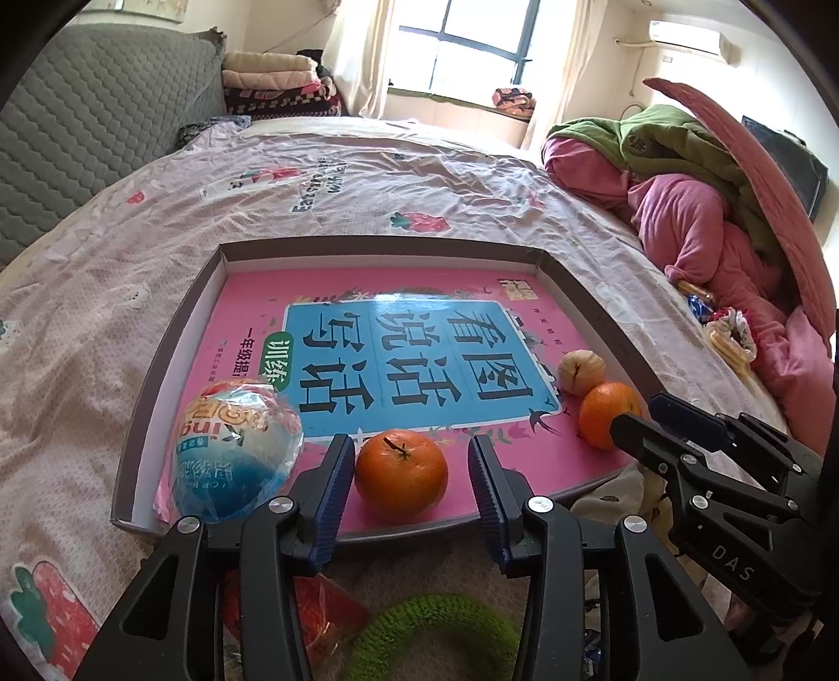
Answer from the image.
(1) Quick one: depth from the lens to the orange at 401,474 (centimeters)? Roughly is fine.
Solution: about 11 centimeters
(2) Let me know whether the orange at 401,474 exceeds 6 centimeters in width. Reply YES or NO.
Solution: NO
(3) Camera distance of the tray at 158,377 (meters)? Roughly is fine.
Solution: about 0.13 meters
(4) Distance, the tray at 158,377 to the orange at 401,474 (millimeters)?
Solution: about 136 millimeters
